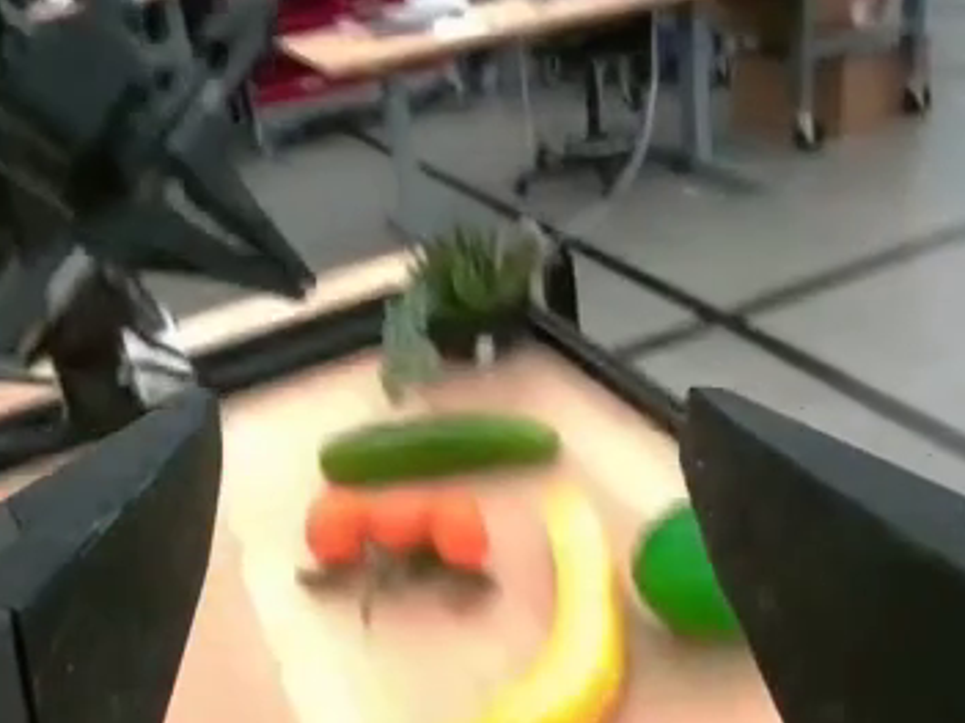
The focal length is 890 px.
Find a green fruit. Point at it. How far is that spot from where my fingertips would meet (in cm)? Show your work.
Where the fingertips would meet: pixel (450, 421), depth ~ 10.9 cm
Green fruit: pixel (449, 443), depth ~ 60.1 cm
Forward = object depth - fingertip depth = 60.1 - 10.9 = 49.2 cm
Right of the fingertips ~ 4.7 cm
Down from the fingertips ~ 9.9 cm
Straight-line distance = sqrt(forward**2 + right**2 + down**2) = sqrt(49.2**2 + 4.7**2 + 9.9**2) = 50.4 cm
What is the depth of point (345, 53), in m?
2.706
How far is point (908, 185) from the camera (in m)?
2.951
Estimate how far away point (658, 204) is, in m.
3.152
